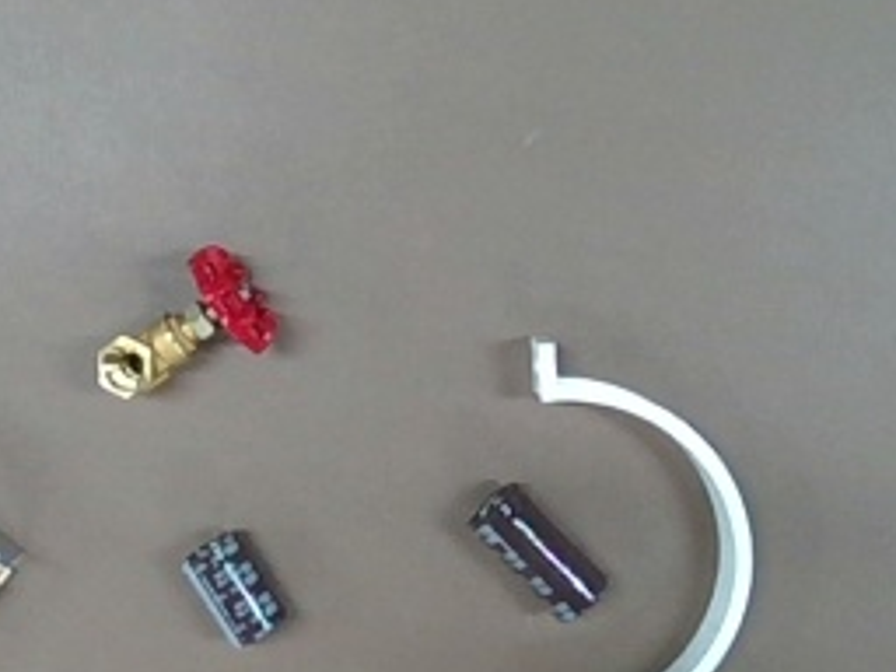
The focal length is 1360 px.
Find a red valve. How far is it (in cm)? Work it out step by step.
Pixel: (232, 302)
Edges: (202, 248), (263, 351)
Span in pixels = √((263 - 202)² + (351 - 248)²) = 120 px
Real span ≈ 5.0 cm
Depth = focal length · real span / span in pixels = 1360 · 5.0 / 120 = 56.7 cm
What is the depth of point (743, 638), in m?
0.625
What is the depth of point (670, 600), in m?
0.624
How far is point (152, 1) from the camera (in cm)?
59.5
